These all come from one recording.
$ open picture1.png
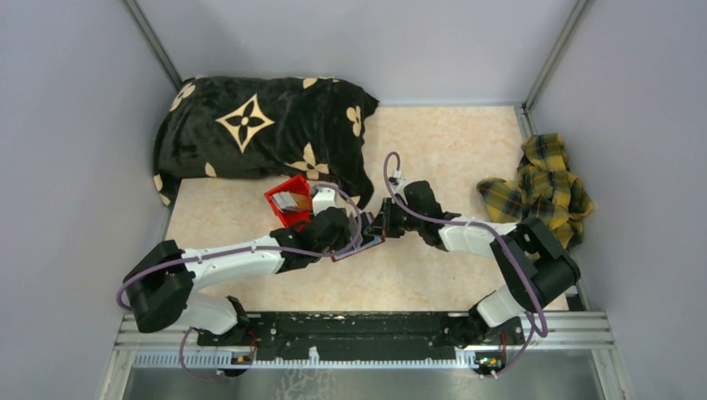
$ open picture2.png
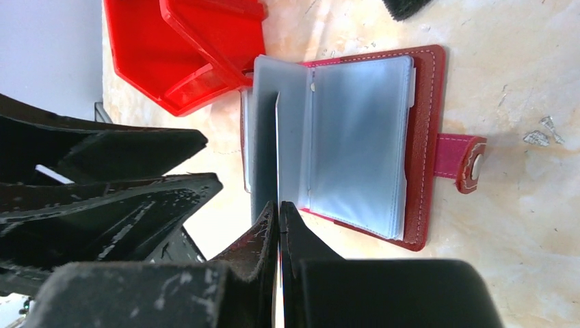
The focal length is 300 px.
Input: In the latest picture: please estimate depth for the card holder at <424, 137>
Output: 14.9 cm
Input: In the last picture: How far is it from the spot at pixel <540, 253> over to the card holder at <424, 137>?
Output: 6.9 cm
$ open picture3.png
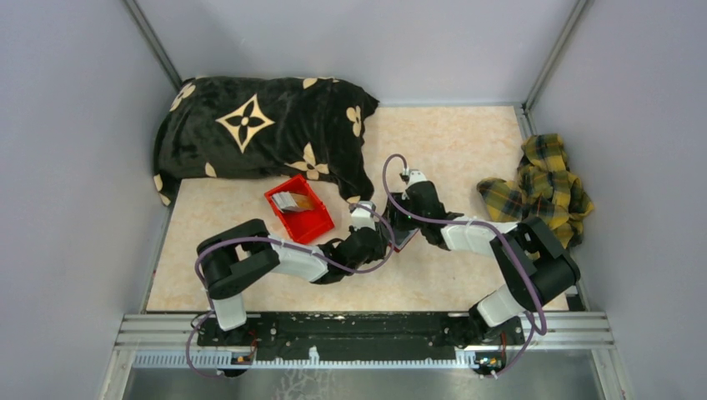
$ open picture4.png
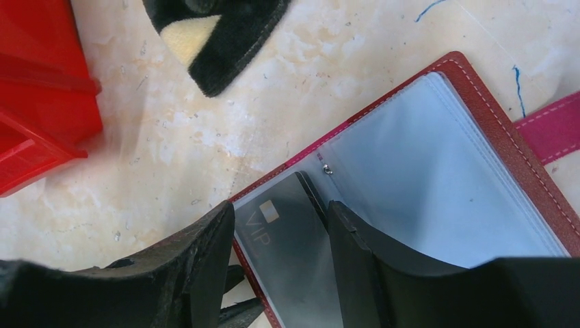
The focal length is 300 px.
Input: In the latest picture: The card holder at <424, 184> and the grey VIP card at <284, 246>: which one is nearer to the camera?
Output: the card holder
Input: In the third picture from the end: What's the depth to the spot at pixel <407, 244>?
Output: 16.4 cm
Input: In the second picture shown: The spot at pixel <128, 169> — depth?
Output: 18.4 cm
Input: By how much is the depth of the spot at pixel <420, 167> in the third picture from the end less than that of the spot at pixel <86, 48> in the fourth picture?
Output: 8.2 cm
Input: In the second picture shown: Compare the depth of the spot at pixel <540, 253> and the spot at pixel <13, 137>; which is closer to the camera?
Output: the spot at pixel <540, 253>
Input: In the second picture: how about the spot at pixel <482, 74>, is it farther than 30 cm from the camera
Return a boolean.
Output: false
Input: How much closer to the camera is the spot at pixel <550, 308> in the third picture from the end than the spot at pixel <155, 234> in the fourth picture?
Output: 9.4 cm
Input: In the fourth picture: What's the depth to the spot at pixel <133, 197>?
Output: 22.4 cm
